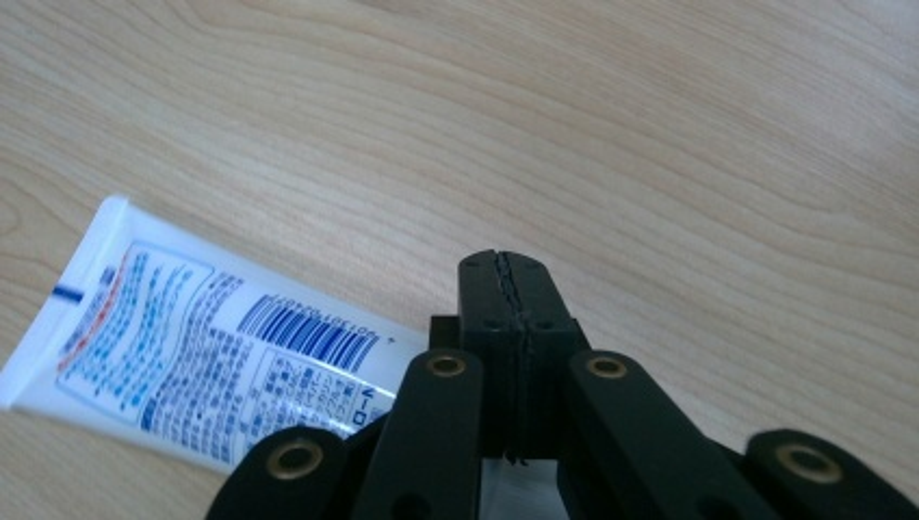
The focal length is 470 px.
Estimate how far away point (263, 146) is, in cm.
15.7
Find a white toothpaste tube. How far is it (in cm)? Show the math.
Location: (187, 352)
Endpoints: (169, 453), (256, 264)
Apparent size = sqrt((256 - 169)^2 + (453 - 264)^2) = 208 px
True size: about 5.5 cm
Distance from the camera = focal length * true size / apparent size = 470 * 5.5 / 208 = 12.4 cm
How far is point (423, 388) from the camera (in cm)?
6.6
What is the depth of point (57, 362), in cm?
12.9
